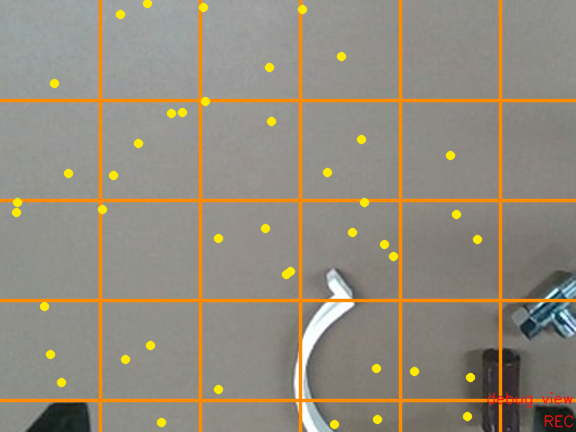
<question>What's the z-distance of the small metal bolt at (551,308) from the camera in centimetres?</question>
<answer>56.0 centimetres</answer>
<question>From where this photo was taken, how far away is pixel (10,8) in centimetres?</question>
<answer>57.3 centimetres</answer>
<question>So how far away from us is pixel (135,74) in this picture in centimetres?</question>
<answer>57.4 centimetres</answer>
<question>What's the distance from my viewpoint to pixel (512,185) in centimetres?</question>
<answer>56.0 centimetres</answer>
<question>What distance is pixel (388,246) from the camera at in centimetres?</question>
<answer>58.0 centimetres</answer>
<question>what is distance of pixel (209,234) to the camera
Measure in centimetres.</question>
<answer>59.3 centimetres</answer>
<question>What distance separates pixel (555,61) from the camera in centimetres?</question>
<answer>53.8 centimetres</answer>
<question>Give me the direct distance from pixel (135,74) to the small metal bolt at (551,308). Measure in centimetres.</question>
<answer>36.0 centimetres</answer>
